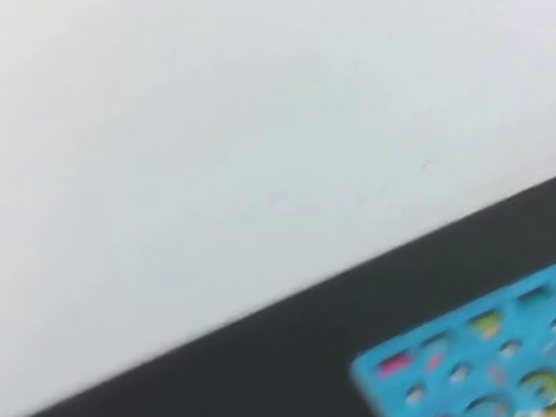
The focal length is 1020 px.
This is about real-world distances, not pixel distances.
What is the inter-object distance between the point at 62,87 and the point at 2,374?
228 millimetres

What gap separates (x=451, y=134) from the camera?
0.78 meters

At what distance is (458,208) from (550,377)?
0.20 metres

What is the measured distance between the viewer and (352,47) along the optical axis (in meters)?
0.71

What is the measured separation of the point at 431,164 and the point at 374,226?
0.07 meters

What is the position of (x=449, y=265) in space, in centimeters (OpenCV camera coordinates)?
(12.9, 4.3, 77.0)

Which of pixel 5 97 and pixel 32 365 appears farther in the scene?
pixel 32 365

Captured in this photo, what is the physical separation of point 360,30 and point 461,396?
0.835 feet

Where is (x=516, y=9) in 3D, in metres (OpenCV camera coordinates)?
(0.174, -0.146, 0.742)

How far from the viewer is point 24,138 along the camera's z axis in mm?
654

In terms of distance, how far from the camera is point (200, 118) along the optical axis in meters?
0.69

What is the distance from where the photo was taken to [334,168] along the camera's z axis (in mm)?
756

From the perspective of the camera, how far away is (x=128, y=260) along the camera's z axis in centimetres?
73.1

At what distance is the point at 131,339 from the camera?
0.77 m

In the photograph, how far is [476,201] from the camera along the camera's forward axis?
2.699 feet

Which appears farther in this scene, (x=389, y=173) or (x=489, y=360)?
(x=389, y=173)

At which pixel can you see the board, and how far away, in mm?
[519, 332], 685 mm

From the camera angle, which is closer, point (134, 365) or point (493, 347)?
point (493, 347)
